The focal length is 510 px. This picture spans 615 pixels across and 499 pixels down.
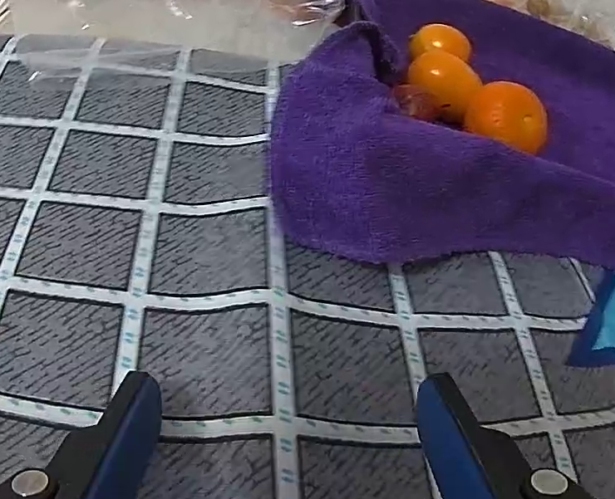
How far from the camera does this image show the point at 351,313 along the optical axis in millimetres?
154

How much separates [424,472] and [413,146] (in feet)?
0.31

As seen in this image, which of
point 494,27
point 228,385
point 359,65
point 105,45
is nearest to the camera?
point 228,385

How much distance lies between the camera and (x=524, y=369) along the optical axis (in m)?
0.15

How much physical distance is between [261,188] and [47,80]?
111mm

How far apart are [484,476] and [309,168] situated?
10.1cm

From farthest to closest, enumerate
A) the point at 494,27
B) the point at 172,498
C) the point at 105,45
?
1. the point at 494,27
2. the point at 105,45
3. the point at 172,498

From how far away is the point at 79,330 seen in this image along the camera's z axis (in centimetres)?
13.0

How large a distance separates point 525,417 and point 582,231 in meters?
0.08

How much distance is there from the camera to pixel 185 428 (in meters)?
0.12

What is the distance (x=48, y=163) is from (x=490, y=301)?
166 mm

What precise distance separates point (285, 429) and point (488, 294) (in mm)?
89

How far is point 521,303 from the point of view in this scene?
0.17 metres

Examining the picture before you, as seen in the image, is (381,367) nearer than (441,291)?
Yes

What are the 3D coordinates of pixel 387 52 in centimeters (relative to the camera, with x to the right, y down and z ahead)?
(3.8, -9.1, 22.3)

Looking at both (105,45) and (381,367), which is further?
(105,45)

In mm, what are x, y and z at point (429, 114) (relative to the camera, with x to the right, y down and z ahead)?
(52, -57, 209)

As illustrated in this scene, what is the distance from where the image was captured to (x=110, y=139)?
0.18 meters

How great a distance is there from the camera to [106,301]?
5.46 inches

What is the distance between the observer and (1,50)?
195mm

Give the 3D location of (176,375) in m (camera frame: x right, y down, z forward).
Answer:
(-0.034, 0.033, 0.128)

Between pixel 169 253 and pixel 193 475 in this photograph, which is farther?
pixel 169 253

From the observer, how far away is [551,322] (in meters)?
0.17
